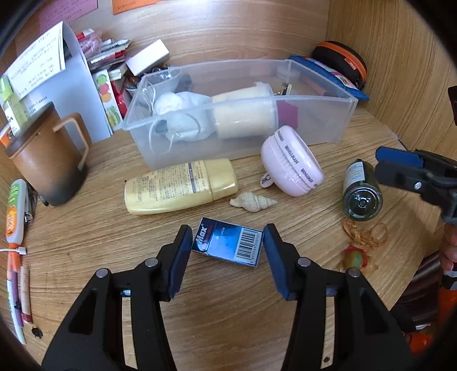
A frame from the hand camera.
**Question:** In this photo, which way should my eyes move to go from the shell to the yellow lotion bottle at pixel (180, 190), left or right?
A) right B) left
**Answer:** B) left

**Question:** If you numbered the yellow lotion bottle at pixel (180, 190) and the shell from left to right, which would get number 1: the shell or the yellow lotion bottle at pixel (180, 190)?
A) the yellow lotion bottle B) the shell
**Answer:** A) the yellow lotion bottle

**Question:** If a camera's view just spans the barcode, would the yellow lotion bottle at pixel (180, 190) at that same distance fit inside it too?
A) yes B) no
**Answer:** B) no

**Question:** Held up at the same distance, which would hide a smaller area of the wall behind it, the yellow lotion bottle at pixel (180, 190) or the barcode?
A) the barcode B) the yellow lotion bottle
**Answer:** A) the barcode

